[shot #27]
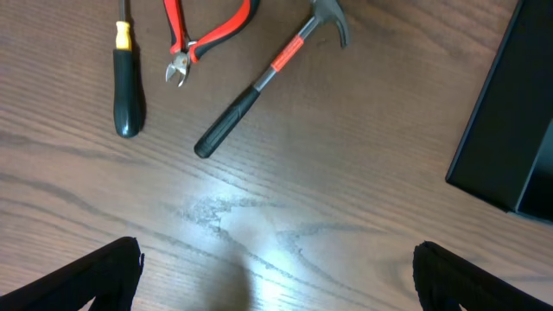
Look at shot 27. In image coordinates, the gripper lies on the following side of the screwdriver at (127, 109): right.
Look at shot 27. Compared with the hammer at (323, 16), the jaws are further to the left in the image.
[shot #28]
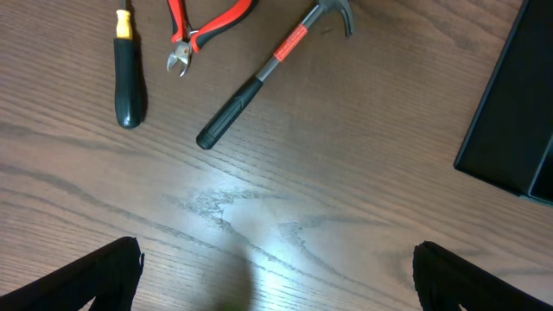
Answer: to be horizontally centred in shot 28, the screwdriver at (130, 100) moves right.
